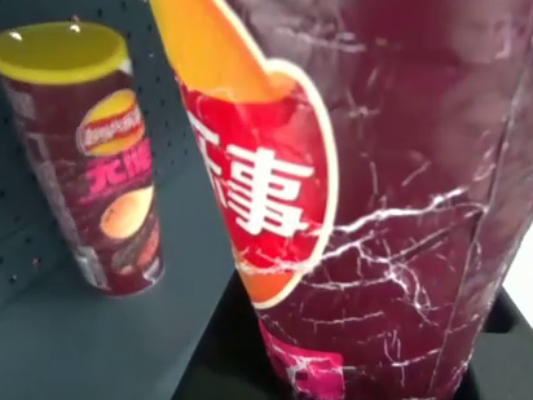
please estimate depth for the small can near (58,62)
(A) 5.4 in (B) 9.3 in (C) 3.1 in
B

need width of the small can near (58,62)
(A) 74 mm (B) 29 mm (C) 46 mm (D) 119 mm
A

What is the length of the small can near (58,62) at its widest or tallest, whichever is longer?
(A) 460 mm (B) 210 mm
B

